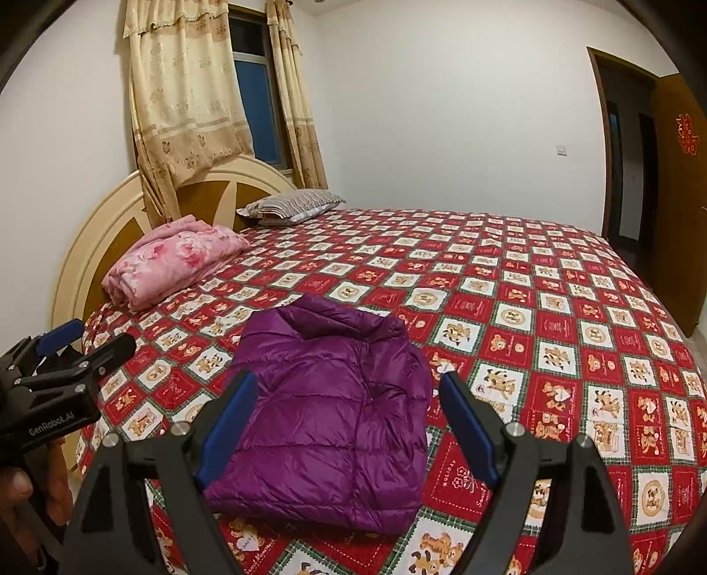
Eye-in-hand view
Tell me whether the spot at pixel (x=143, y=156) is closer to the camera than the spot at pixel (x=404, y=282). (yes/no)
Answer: no
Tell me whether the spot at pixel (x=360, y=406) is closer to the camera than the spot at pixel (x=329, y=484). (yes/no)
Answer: no
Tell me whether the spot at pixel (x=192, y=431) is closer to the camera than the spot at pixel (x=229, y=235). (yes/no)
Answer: yes
